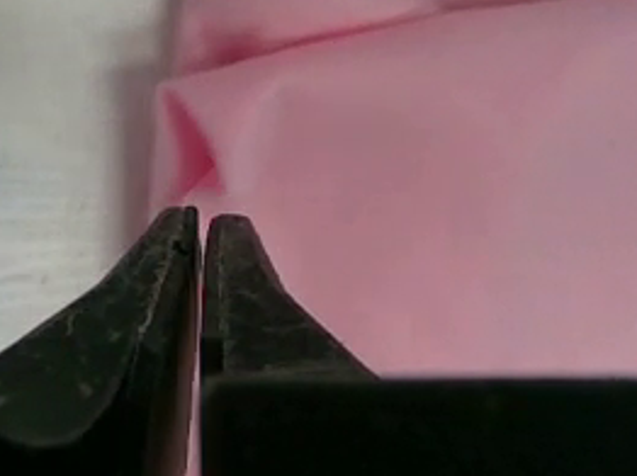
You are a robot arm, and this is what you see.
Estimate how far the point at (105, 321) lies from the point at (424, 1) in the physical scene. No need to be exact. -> Close to 0.16 m.
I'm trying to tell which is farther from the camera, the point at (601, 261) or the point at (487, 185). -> That would be the point at (601, 261).
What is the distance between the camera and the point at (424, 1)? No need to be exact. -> Around 0.23 m.
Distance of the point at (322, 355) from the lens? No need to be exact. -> Somewhere near 0.09 m.
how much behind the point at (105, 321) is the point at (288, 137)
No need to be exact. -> Roughly 0.11 m farther from the camera.
